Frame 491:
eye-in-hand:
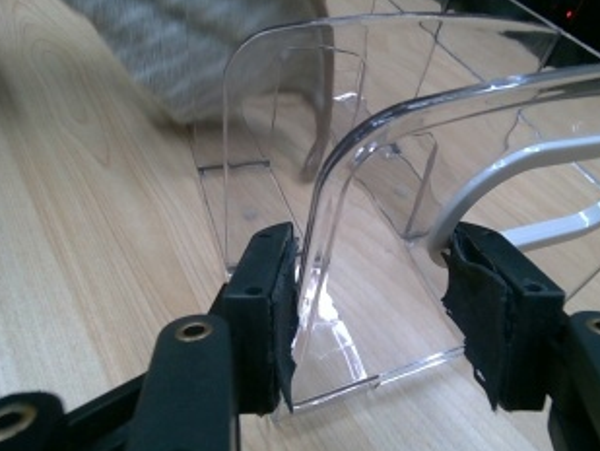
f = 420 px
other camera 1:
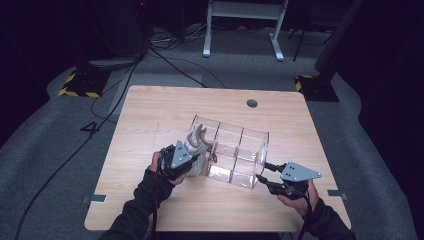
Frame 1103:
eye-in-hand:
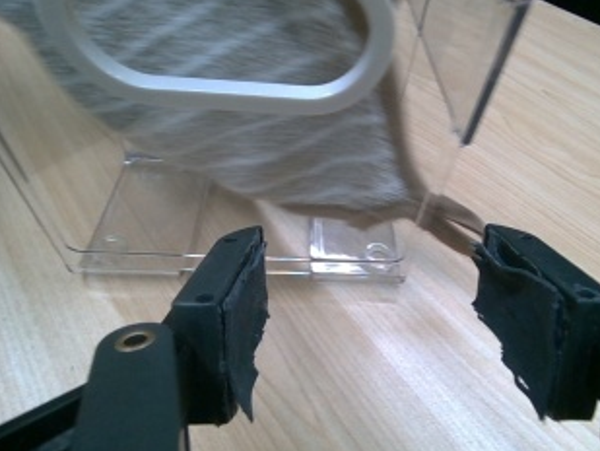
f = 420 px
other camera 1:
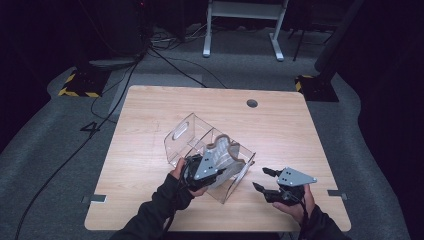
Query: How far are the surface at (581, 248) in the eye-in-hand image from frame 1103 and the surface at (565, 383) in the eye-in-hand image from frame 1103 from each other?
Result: About 18.2 centimetres.
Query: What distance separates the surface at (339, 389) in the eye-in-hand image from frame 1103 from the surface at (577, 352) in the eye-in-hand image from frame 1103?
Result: Roughly 11.0 centimetres.
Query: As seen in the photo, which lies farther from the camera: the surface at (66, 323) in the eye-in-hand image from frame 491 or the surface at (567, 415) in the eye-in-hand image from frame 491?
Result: The surface at (66, 323) in the eye-in-hand image from frame 491 is the more distant one.
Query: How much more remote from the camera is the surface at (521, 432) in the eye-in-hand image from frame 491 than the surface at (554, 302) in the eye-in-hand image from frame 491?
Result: Looks like 10.9 centimetres.
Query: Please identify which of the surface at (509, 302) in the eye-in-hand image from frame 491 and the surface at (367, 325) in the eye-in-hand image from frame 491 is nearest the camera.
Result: The closer one is the surface at (509, 302) in the eye-in-hand image from frame 491.
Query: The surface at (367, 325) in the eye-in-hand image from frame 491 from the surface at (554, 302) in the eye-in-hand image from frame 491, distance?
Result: Estimated: 14.5 centimetres.
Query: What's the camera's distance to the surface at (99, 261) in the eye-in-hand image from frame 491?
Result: Estimated at 21.8 centimetres.
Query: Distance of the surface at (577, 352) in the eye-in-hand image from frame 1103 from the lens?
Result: It's about 6.4 centimetres away.
